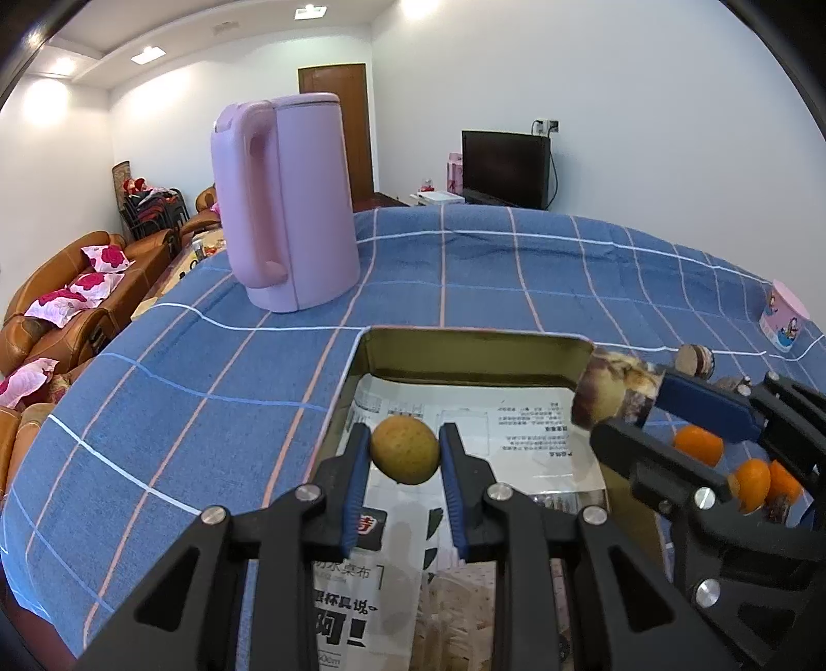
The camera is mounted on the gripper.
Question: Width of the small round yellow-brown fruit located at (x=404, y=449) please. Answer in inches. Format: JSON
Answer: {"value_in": 1}

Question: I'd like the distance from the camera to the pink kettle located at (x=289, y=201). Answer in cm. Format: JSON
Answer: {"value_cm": 24}

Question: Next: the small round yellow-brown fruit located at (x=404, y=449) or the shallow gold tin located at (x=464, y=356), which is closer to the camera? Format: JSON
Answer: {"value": "small round yellow-brown fruit"}

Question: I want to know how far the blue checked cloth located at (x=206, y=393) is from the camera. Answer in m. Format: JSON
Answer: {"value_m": 0.21}

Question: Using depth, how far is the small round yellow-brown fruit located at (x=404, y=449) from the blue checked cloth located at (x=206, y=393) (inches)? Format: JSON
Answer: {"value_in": 8}

